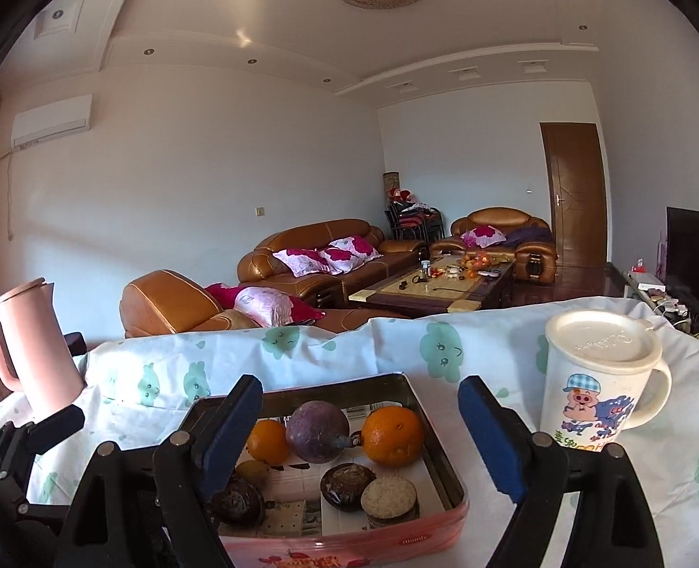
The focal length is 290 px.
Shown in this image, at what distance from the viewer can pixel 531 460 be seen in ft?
0.194

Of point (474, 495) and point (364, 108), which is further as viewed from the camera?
point (364, 108)

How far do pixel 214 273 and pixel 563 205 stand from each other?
441.9cm

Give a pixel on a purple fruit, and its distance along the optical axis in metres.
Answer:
(317, 430), 0.188 metres

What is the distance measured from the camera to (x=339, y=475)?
162mm

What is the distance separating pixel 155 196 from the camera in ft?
6.467

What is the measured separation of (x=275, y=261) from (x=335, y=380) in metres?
2.416

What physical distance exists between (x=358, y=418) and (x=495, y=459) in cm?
19.1

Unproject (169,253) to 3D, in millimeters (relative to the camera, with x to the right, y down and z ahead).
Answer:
(-1554, -278, 2128)

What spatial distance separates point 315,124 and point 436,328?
12.461 ft

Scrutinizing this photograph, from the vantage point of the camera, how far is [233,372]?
0.970ft

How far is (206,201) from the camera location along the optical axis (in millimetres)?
2375

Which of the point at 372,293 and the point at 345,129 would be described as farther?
the point at 345,129

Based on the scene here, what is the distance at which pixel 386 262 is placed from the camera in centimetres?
302.0

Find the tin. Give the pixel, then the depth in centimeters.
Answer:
(346, 548), 9.7 centimeters

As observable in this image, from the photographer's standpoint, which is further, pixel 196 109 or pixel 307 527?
pixel 196 109

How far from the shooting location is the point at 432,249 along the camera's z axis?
347.4 cm

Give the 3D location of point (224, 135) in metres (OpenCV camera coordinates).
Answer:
(-1.260, -1.504, 2.432)

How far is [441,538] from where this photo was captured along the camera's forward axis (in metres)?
0.103
